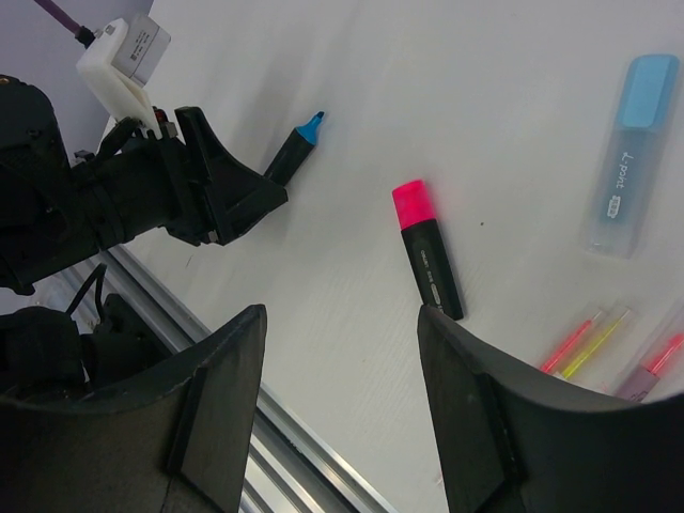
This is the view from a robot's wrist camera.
1. Sanity check: how long is the pale-blue pen @ x=631, y=155 really in millimetres?
Around 118 mm, longest side.
2. Who's closer to the camera, the bright pink pen cap @ x=412, y=204 or the pale-blue pen @ x=631, y=155?
The pale-blue pen, by the look of it.
3. Find the true width of the bright pink pen cap @ x=412, y=204. (Unit: millimetres)
Just about 27 mm.
